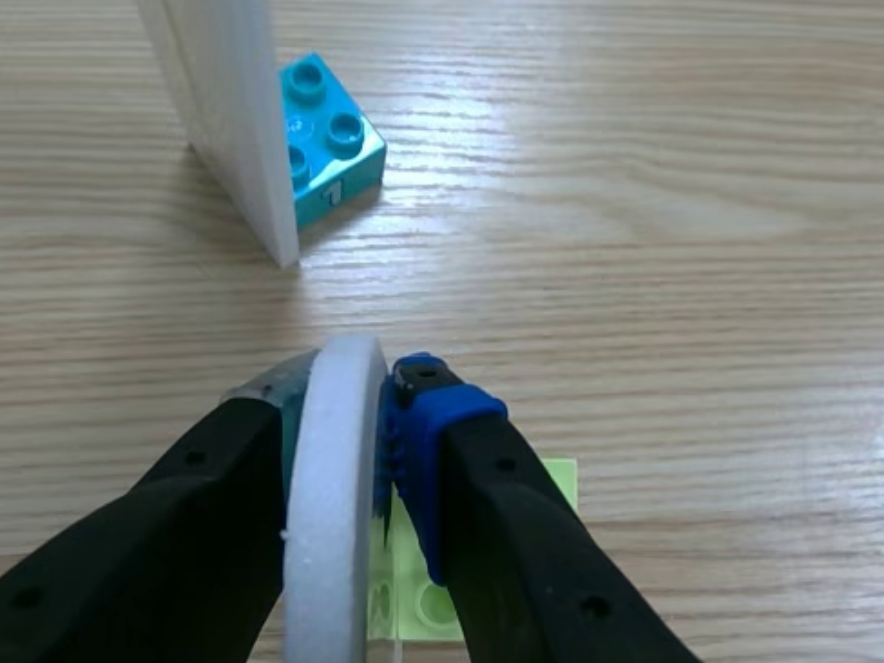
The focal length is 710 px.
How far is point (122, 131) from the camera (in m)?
0.203
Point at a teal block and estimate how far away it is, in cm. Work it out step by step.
Position in the image: (337, 149)
Opposite edges: (327, 66), (343, 201)
Apparent size = sqrt((343 - 327)^2 + (201 - 66)^2) = 136 px
Actual size: about 3.6 cm
Distance = focal length * actual size / apparent size = 710 * 3.6 / 136 = 18.8 cm
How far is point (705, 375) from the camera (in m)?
0.213
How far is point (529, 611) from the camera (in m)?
0.066
